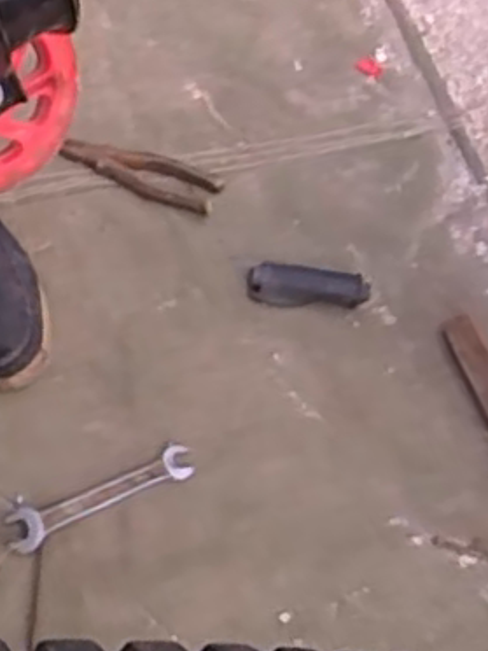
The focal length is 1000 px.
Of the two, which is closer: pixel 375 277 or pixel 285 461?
pixel 285 461

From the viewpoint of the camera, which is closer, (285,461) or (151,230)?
(285,461)

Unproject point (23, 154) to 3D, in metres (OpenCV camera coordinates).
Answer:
(-0.111, -0.086, 0.494)

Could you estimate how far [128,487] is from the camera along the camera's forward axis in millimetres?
797

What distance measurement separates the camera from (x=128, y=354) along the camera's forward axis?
0.86 m

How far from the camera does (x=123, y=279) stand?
892mm

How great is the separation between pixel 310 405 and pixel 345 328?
76 millimetres

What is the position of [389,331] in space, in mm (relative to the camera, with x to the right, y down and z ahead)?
(126, 4, 910)

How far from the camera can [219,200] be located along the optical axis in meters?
0.94

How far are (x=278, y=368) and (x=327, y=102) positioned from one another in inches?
11.90

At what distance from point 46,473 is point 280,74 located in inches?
18.72

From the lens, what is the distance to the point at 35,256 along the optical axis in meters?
0.89

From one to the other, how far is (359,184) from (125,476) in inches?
14.61

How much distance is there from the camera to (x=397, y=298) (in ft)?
3.00

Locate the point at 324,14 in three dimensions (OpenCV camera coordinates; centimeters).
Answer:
(8.4, -33.0, 106.6)

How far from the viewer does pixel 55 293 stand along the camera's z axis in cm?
87.9

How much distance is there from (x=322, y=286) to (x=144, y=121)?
0.26 metres

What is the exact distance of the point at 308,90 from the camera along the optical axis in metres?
1.01

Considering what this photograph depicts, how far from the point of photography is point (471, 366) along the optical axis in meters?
0.87

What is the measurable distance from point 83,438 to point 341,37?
517mm
